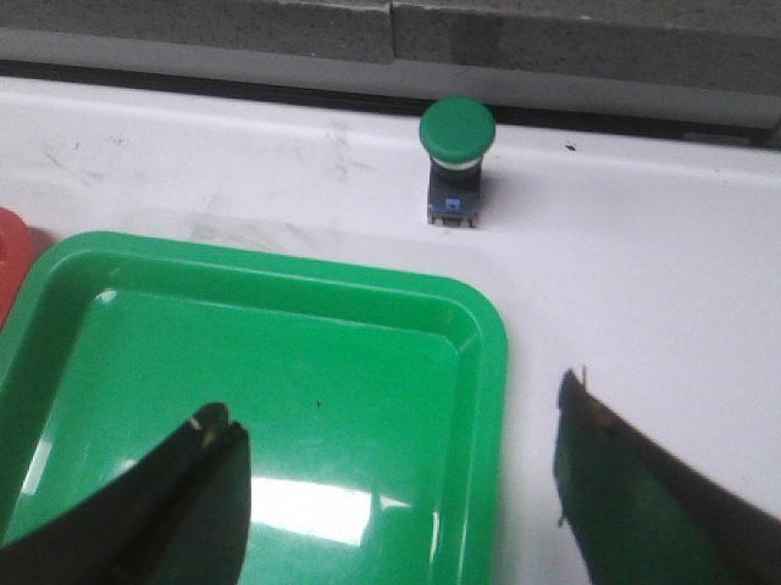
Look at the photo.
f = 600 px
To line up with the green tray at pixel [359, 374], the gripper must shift left.
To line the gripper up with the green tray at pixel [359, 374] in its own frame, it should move 0.8 inches left and 3.7 inches down.
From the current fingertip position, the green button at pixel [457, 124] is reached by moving 1.2 inches right, 1.5 inches up and 8.3 inches forward.
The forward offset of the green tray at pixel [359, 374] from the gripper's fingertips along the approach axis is 7.5 inches.
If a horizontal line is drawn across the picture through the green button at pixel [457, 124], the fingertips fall below it.
